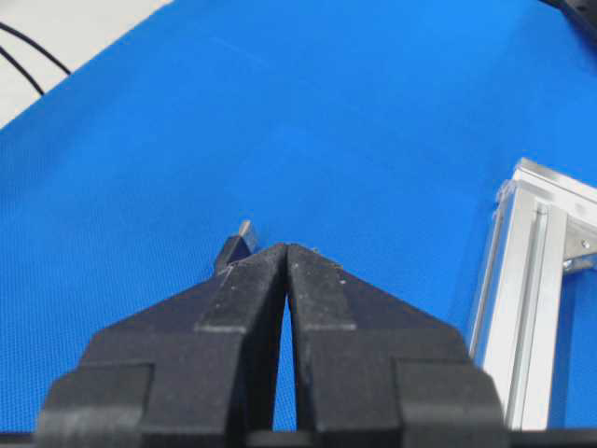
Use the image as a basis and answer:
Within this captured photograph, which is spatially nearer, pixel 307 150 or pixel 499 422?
pixel 499 422

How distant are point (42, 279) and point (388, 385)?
209 millimetres

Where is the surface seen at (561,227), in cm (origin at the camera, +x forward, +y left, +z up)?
(29.9, -13.2, 0.3)

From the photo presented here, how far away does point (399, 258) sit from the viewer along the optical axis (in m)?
0.29

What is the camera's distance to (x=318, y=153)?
1.085 feet

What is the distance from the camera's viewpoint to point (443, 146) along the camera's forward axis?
1.173 feet

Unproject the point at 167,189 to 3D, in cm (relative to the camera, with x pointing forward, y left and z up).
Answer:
(29.2, 6.1, 2.1)

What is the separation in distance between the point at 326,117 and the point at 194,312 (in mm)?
274

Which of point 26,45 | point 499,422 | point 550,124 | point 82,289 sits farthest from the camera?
point 550,124

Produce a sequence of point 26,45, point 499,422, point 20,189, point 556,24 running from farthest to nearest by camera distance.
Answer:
point 556,24
point 26,45
point 20,189
point 499,422

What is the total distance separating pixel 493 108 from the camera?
1.287 ft

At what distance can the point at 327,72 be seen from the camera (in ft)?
1.25

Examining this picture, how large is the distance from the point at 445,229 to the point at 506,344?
86 mm

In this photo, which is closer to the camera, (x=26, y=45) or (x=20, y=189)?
(x=20, y=189)

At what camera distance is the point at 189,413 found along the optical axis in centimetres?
6.6

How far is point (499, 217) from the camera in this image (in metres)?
0.31

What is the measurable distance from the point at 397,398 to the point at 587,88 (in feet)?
1.41

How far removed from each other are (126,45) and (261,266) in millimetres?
271

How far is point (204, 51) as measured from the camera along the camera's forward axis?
0.37 metres

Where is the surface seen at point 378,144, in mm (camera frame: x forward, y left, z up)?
(346, -48, 50)

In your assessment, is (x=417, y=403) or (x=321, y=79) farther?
(x=321, y=79)

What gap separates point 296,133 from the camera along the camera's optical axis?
13.27 inches

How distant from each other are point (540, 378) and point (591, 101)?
0.26m
